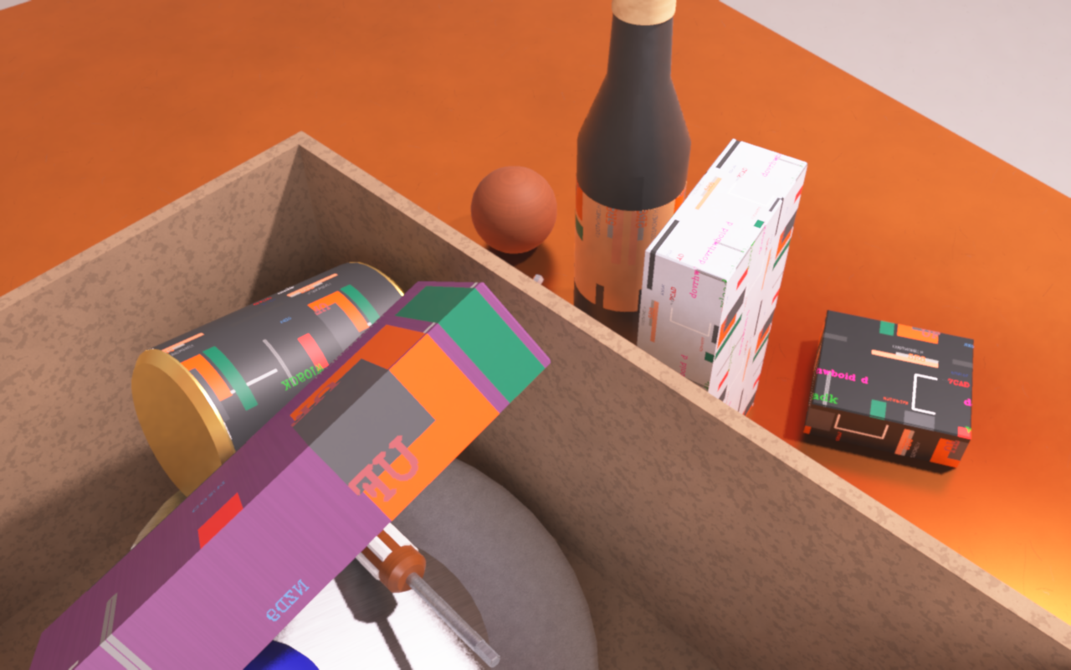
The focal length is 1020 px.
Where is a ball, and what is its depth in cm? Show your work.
Location: (514, 209)
Edges: (494, 170), (533, 248)
Span in the image = √((533 - 494)² + (248 - 170)²) = 87 px
Physical span ≈ 5.5 cm
Distance from the camera = focal length × physical span / span in the image = 1020 × 5.5 / 87 = 64.5 cm
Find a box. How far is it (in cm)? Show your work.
Location: (892, 389)
Edges: (814, 372), (971, 404)
Span in the image = √((971 - 814)² + (404 - 372)²) = 160 px
Physical span ≈ 8.5 cm
Distance from the camera = focal length × physical span / span in the image = 1020 × 8.5 / 160 = 54.2 cm
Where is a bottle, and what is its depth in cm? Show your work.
Location: (628, 165)
Edges: (577, 170), (687, 173)
Span in the image = √((687 - 577)² + (173 - 170)²) = 110 px
Physical span ≈ 5.7 cm
Distance from the camera = focal length × physical span / span in the image = 1020 × 5.7 / 110 = 52.9 cm
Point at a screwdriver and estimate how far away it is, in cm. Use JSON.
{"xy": [407, 574], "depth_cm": 43.4}
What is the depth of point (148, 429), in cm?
43.2
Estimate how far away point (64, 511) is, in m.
0.494
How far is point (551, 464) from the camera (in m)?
0.486
